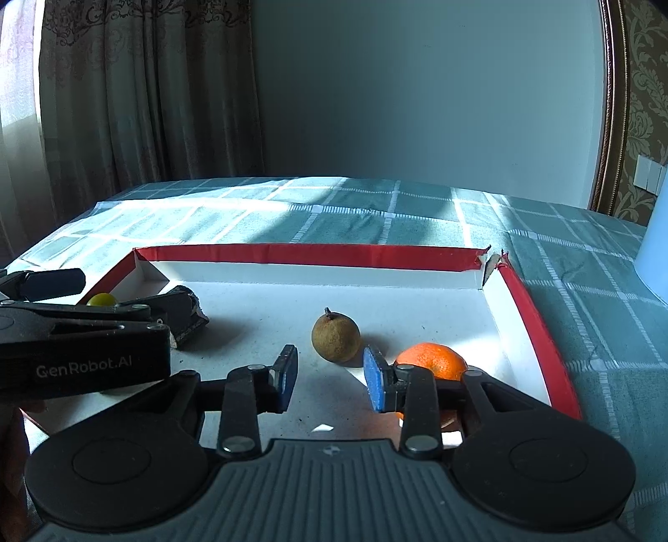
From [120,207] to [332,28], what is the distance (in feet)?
2.971

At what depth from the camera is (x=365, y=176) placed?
1073mm

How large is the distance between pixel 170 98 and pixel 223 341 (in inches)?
37.16

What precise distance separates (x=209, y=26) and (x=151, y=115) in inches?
16.84

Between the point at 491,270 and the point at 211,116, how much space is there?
3.707 feet

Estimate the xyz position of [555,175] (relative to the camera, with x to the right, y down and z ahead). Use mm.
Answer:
(673, -309, 723)

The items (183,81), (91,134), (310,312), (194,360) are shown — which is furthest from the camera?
(183,81)

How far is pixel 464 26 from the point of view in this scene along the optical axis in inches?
25.04

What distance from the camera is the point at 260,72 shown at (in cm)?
103.2

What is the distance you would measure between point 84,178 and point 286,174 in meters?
0.788

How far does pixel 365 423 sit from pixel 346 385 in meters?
0.027

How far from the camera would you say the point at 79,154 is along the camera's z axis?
64.4 cm

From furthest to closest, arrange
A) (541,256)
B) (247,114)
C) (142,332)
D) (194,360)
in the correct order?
(247,114)
(541,256)
(194,360)
(142,332)

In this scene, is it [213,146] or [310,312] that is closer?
[310,312]

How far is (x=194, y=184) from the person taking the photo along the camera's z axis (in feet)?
1.801

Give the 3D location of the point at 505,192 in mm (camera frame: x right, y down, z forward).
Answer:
(548, -269, 846)

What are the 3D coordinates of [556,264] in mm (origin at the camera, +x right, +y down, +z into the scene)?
(240, -15, 269)

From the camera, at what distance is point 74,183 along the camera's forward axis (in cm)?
65.7

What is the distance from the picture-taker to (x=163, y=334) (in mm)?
89

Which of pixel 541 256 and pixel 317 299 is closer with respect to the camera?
pixel 317 299

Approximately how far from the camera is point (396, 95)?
867 millimetres

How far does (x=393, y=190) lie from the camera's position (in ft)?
1.508

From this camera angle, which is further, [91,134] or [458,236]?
[91,134]
